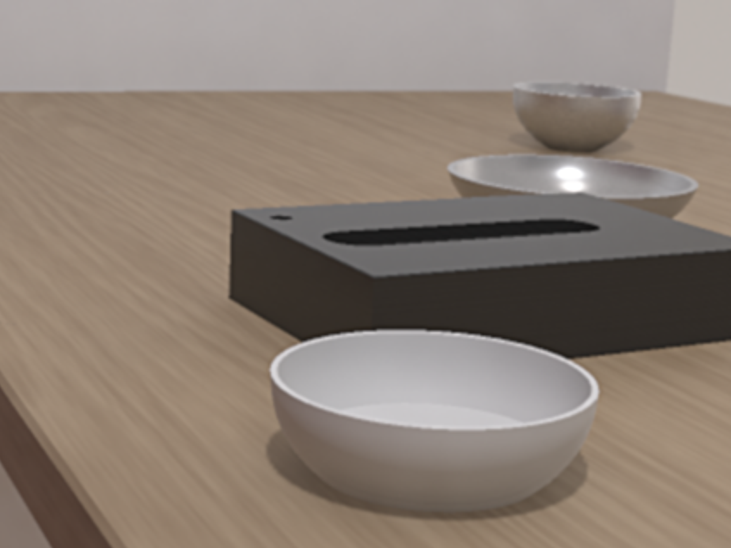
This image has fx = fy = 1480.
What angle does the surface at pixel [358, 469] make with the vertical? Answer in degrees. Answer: ~26 deg
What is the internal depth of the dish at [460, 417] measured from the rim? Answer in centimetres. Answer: ~2.0cm
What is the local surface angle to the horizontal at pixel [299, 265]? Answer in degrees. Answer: ~90 deg
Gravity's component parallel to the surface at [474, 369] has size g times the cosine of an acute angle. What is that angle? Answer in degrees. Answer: ~15 deg
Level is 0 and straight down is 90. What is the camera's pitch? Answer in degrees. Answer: ~13 deg
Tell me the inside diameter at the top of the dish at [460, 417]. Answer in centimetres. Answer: ~8.4cm
